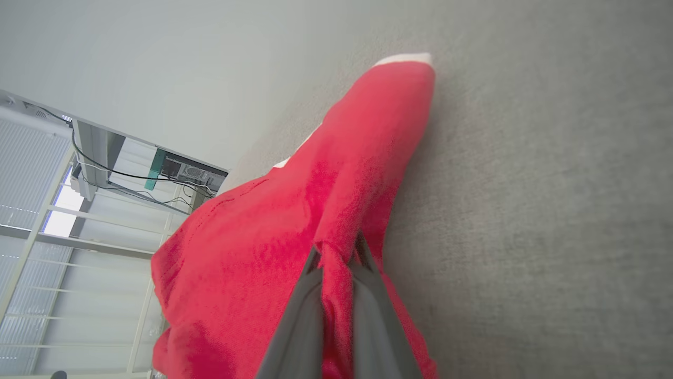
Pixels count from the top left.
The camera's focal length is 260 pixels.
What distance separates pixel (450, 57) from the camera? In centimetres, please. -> ~13.4 centimetres
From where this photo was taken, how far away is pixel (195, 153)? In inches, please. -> ~39.0 inches
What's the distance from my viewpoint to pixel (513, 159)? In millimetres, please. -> ~94 millimetres
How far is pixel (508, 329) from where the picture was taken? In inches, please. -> ~3.2 inches
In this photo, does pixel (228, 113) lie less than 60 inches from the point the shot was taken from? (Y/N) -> Y
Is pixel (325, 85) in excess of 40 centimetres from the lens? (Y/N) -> N
